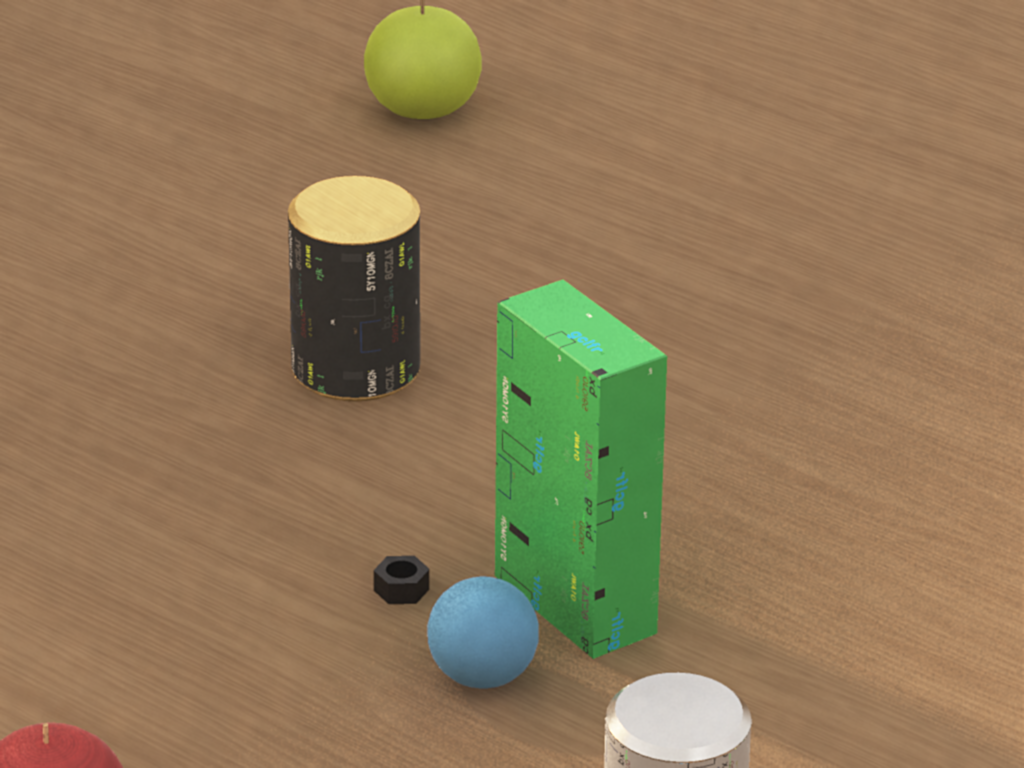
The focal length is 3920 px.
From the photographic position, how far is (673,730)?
1765 mm

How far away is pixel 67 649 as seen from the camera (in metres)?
2.022

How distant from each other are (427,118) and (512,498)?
20.64 inches

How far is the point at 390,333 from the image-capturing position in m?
2.209

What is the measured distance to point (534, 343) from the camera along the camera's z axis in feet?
6.472

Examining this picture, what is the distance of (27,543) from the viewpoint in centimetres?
210.4

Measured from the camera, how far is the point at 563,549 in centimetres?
201.0

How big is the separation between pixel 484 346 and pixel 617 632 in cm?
31.1

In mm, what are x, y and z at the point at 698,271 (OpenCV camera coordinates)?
(112, -68, 2359)

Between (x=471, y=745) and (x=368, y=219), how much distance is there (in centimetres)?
36.1

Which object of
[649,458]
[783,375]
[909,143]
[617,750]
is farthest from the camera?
[909,143]

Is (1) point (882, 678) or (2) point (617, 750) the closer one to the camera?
(2) point (617, 750)

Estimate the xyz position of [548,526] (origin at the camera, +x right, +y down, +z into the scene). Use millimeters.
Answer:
(19, 73, 2016)

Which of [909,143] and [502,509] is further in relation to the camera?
[909,143]

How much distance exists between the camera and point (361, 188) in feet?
7.269

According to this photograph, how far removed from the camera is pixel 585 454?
6.439 feet

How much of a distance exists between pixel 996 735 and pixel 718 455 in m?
0.288
